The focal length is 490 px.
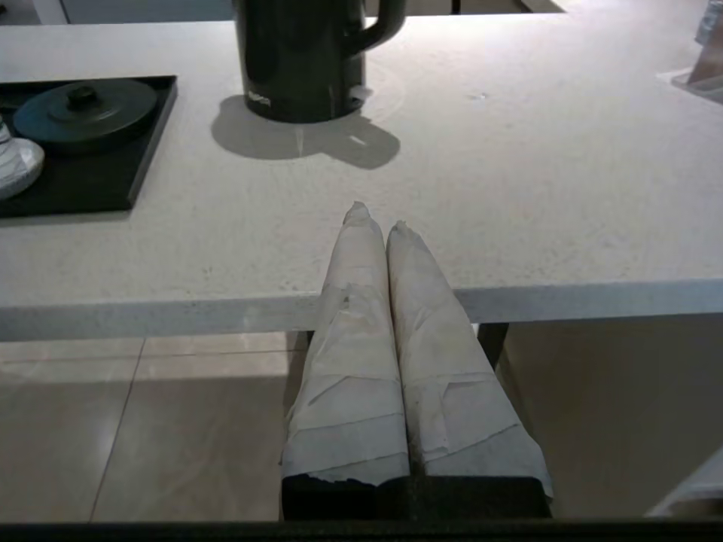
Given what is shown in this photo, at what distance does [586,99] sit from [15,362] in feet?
4.481

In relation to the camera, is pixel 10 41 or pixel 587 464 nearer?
pixel 10 41

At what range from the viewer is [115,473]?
3.272ft

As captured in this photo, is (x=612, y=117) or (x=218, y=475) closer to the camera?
(x=612, y=117)

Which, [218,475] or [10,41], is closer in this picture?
[10,41]

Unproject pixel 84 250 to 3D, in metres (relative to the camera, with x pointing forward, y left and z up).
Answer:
(0.333, 0.198, 0.015)

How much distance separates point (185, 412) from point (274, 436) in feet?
0.715

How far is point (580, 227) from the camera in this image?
1.183 ft

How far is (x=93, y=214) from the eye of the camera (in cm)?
36.0

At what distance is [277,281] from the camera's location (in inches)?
12.44

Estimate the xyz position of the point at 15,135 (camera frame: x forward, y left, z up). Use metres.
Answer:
(0.438, 0.330, 0.129)

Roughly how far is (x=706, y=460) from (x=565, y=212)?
1.507 feet

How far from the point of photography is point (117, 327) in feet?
1.031

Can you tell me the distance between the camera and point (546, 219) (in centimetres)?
36.7

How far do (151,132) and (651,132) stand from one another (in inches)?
18.38

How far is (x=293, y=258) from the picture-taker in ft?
1.087

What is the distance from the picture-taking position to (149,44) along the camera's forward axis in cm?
60.3

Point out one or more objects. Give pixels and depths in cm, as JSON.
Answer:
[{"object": "kettle", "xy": [299, 56], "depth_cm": 42.5}]
